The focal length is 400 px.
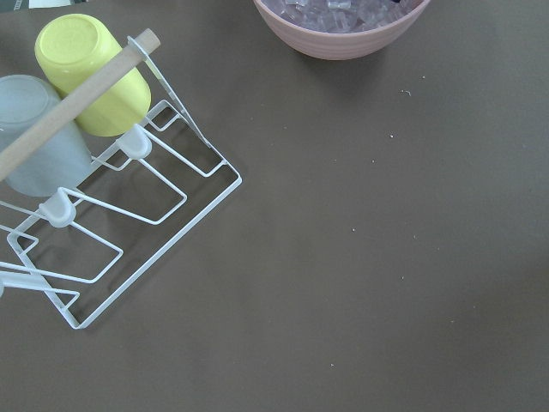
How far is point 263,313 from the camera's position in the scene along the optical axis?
39.6 cm

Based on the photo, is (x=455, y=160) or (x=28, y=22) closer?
(x=455, y=160)

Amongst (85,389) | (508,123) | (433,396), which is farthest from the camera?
(508,123)

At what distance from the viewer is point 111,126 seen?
0.355 m

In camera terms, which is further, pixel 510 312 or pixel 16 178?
pixel 510 312

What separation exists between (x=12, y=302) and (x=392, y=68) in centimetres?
48.3

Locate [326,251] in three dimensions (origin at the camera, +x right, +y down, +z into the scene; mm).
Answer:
(52, 44, 405)

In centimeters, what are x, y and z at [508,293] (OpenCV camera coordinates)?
(22.4, 8.1, 38.2)

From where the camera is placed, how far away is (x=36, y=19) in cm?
50.2

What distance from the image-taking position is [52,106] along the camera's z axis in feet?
0.985

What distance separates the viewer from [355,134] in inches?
17.02

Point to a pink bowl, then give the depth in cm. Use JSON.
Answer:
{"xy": [340, 39], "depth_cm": 36.1}

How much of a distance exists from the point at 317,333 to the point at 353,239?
0.325 feet

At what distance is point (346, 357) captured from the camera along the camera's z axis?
38.0cm

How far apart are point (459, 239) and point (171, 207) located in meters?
0.299

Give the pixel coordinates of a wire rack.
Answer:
[238, 178]

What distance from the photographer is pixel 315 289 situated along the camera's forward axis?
0.398 metres

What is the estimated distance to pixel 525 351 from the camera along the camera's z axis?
14.51 inches

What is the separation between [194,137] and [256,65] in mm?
111
